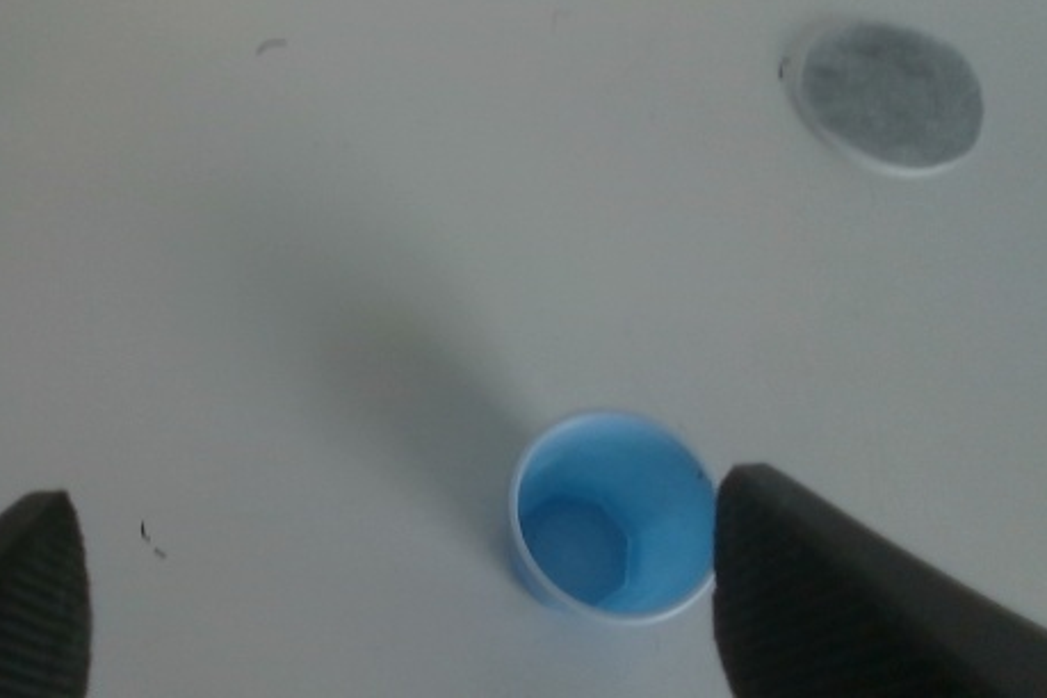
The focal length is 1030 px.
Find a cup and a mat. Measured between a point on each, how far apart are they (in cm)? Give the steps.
Cup: at (612, 516), depth ~ 40.5 cm
Mat: at (888, 99), depth ~ 50.2 cm
Offset in the image plane ~ 23.8 cm
Depth offset = 50.2 - 40.5 = 9.7 cm
Total distance = sqrt(offset in the image plane**2 + depth offset**2) = sqrt(23.8**2 + 9.7**2) = 25.7 cm
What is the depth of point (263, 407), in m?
0.431
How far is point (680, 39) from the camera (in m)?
0.523
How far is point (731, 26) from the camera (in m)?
0.527
